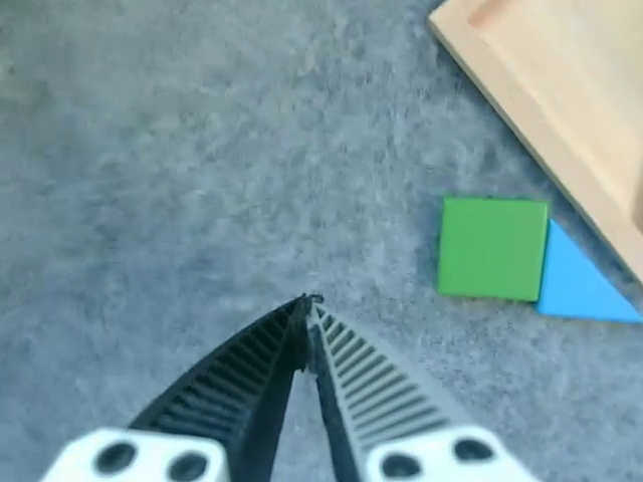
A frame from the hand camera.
The span of the green square at pixel 492,241 from edge to edge is 35 mm.
In the real scene, the square wooden tray at pixel 557,64 and the blue triangle at pixel 575,290 are separated by 79 mm, point to point.
